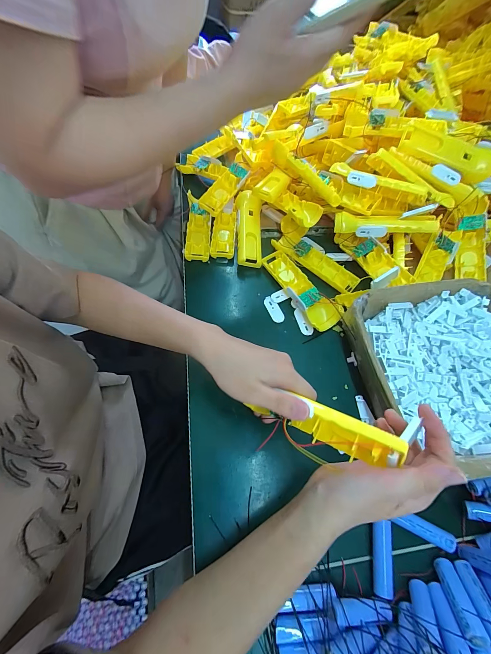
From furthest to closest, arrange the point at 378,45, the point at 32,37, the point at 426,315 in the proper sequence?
the point at 378,45 > the point at 426,315 > the point at 32,37

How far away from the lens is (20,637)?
0.626 ft

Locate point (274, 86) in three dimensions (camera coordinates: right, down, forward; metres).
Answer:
(0.028, -0.230, 0.261)

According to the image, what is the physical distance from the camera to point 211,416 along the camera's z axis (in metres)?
0.365

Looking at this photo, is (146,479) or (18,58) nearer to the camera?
(18,58)

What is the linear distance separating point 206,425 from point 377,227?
1.374 ft

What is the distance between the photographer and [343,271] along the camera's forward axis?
1.538 feet

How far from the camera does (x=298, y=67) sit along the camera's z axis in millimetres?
255

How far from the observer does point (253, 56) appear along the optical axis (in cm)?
24.3

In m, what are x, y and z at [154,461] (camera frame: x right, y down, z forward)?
(-0.140, 0.207, 0.422)

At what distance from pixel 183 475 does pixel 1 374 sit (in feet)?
0.951

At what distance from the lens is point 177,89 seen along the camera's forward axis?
0.256m

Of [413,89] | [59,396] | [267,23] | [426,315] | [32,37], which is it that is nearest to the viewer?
[32,37]

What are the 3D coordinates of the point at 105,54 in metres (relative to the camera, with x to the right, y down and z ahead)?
(-0.129, -0.251, 0.252)

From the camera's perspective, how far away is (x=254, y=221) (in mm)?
506

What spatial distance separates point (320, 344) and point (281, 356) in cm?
15.3

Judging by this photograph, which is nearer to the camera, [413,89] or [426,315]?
[426,315]

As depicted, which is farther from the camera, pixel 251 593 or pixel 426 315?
pixel 426 315

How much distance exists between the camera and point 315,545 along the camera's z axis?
221 mm

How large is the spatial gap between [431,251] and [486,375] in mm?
224

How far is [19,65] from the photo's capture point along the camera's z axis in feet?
0.645

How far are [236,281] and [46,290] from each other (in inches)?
10.84

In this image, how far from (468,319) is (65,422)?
50.5 centimetres
